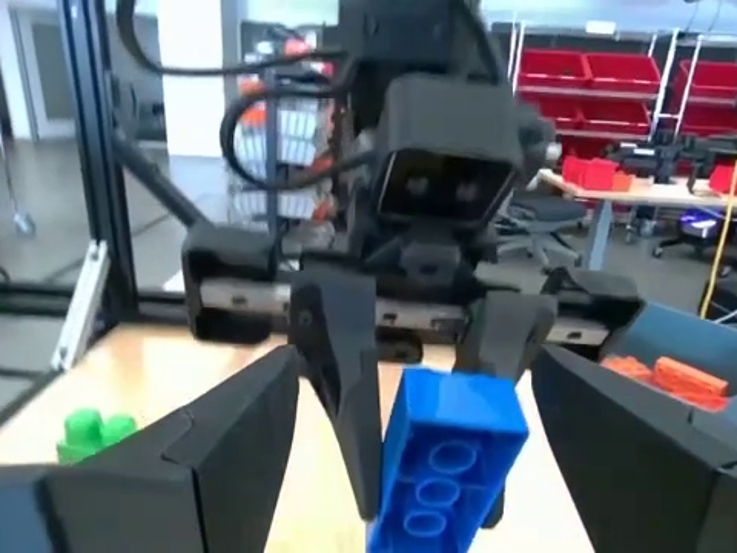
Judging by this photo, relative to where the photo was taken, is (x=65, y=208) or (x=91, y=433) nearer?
(x=91, y=433)

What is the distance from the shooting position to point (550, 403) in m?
0.097

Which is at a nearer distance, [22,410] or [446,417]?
[446,417]

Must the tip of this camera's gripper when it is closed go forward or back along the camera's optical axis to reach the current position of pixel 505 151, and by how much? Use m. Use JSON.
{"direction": "forward", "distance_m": 0.055}

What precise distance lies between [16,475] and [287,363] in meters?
0.060

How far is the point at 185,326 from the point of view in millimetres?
625

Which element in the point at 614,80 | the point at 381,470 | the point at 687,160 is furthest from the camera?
the point at 614,80

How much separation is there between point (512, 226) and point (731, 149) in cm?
136.0

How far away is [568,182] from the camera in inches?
94.10

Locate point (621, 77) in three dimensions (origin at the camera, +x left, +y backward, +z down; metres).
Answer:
(-1.810, -3.544, -1.426)

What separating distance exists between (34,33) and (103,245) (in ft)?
16.544

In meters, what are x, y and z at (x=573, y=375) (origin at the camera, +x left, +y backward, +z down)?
(-0.036, -0.087, 0.018)

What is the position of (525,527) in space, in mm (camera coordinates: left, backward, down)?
(-114, -356, 182)

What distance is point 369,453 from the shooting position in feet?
0.490

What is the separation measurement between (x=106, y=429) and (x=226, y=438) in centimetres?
37.9

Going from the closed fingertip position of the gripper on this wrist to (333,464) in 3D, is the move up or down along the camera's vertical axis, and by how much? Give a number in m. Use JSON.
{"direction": "down", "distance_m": 0.136}

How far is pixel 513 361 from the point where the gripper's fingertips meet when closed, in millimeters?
82

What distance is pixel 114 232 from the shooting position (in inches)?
22.82

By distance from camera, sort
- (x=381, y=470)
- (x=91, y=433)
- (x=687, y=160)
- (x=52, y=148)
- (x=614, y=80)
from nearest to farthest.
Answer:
1. (x=381, y=470)
2. (x=91, y=433)
3. (x=687, y=160)
4. (x=614, y=80)
5. (x=52, y=148)

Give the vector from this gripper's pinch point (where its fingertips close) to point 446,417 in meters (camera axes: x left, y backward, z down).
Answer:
(-0.009, -0.015, 0.016)

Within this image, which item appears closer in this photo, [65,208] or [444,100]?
[444,100]

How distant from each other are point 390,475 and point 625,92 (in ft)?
13.400

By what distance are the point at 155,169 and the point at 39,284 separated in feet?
0.882

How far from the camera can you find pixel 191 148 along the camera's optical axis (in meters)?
4.249

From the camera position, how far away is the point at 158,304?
64.3 centimetres

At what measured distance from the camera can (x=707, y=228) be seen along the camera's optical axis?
3717 mm

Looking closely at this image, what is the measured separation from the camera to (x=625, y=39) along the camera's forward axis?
3.909 metres
